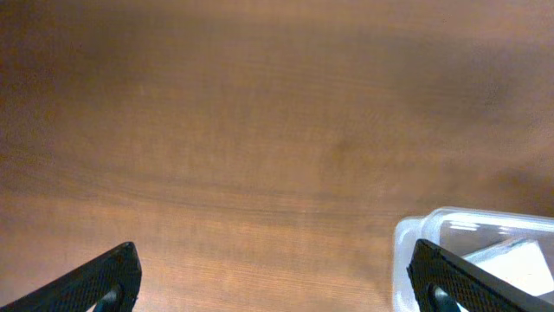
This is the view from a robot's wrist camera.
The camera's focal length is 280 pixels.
What's the z-distance of pixel (324,152) from the camera? Give it in cm. Number only.
=> 34.4
What's the distance to pixel (279,17) from the camera position? Give it in cm. Number only.
=> 37.7
Pixel (298,134) and pixel (324,152): distance? Give it in cm. Number only.
=> 3.9
